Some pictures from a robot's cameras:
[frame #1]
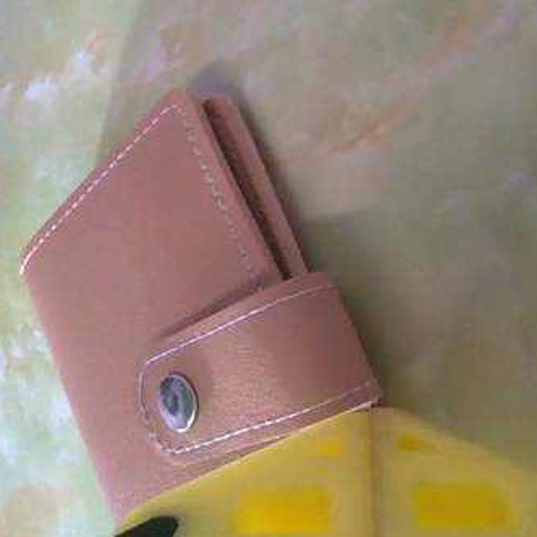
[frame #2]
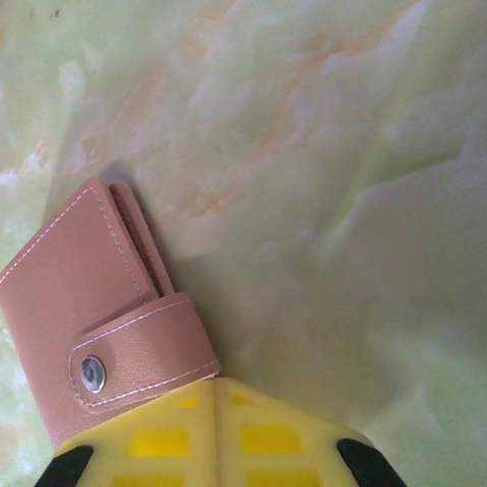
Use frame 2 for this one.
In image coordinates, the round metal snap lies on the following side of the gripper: left.
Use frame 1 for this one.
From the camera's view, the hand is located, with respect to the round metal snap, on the right.
